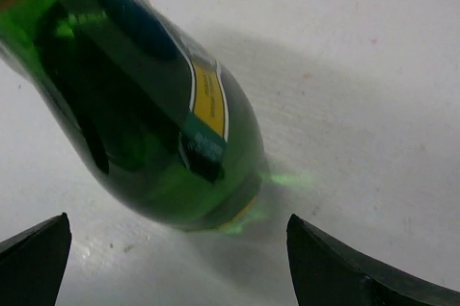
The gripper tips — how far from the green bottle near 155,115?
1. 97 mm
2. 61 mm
2.
